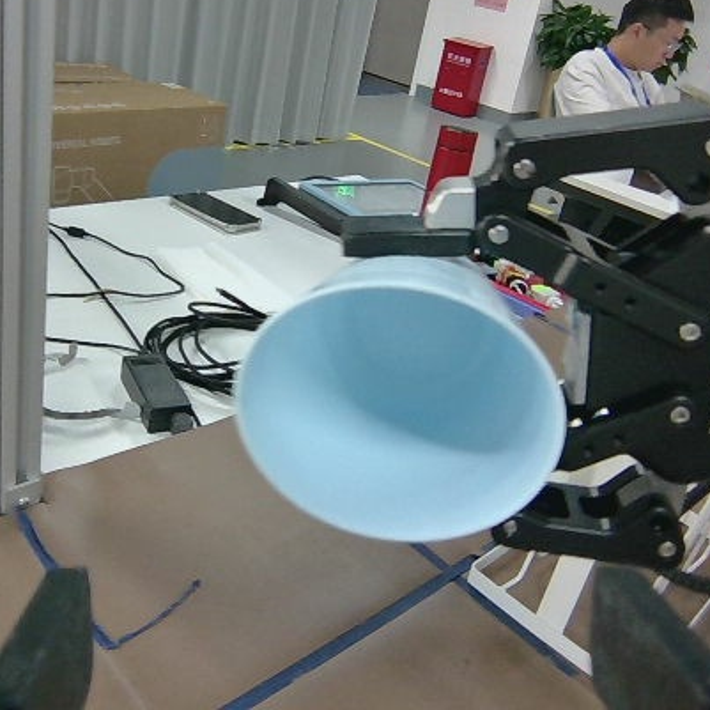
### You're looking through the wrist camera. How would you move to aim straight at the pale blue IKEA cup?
I'd say 0.027 meters to the right and 0.000 meters up.

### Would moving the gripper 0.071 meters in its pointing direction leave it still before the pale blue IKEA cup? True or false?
True

